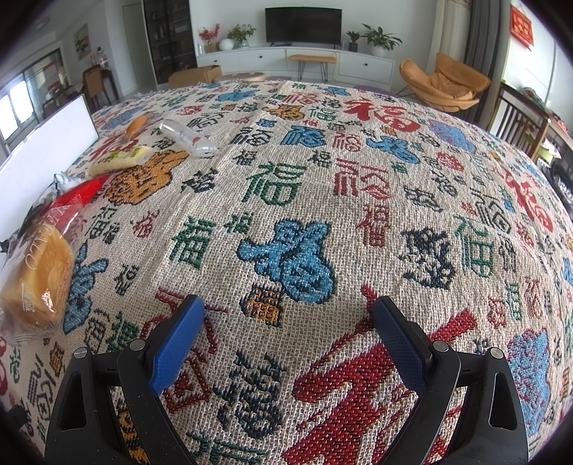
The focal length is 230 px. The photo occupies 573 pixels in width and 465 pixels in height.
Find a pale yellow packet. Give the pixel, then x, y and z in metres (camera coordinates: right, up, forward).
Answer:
(120,159), at (-0.185, 0.082, 0.192)

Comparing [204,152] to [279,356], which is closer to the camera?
[279,356]

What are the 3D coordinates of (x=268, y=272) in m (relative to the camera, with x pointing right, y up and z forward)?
(-0.010, -0.022, 0.125)

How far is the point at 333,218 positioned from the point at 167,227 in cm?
11.7

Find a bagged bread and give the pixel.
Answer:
[36, 276]

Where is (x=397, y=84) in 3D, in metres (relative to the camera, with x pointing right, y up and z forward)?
(1.225, 1.634, 1.871)

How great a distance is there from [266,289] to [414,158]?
0.20 metres

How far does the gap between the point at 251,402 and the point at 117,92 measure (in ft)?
15.28

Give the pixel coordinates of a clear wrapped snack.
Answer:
[189, 139]

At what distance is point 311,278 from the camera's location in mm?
123

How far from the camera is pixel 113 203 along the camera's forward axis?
0.554 feet

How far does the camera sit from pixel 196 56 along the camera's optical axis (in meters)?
2.05

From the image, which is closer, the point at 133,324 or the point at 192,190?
the point at 133,324

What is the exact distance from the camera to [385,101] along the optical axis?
1.060ft

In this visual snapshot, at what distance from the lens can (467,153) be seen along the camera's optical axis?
0.748ft

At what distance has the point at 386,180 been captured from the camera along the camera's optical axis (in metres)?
0.18

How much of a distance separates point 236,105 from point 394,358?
0.34 metres

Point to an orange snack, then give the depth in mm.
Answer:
[136,126], 253 mm

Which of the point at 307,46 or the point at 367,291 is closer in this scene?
the point at 367,291

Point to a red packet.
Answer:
(80, 194)

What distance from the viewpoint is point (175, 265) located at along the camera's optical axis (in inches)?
5.03

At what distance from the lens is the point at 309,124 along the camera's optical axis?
0.24 meters
